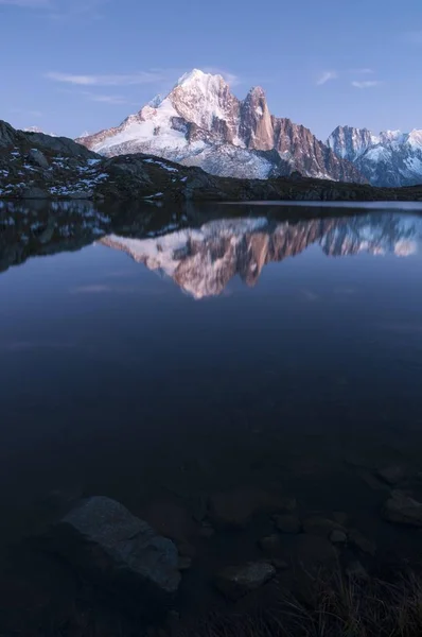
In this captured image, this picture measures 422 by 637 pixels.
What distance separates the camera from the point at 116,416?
1544cm

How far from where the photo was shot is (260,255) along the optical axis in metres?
54.7

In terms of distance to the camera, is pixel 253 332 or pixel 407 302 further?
pixel 407 302

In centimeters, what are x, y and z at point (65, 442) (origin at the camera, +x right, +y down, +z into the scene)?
(-470, 398, 1397)

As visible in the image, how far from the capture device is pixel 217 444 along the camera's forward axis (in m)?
14.0

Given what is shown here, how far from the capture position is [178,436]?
14227 mm

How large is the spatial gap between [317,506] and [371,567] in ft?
6.68

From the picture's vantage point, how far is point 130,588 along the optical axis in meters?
9.38

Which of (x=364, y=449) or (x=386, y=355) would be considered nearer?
(x=364, y=449)

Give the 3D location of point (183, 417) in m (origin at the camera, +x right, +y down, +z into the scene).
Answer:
(-0.96, 3.52, 15.38)

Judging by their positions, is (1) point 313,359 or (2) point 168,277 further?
(2) point 168,277

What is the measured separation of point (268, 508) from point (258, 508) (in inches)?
11.1

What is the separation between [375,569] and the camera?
9750 mm

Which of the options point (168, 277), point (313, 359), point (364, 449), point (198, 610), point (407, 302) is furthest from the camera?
point (168, 277)

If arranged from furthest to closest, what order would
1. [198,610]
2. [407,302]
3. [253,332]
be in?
[407,302]
[253,332]
[198,610]

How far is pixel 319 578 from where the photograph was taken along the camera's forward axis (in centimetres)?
924

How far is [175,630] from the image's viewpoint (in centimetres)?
854

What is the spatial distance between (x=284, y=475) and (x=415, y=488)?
364 centimetres

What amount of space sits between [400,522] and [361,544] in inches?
54.3

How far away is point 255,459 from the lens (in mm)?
13336

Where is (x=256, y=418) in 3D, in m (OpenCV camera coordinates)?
(1.61, 3.58, 15.47)

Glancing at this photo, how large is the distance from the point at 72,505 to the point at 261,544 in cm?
494

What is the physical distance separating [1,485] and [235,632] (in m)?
7.41
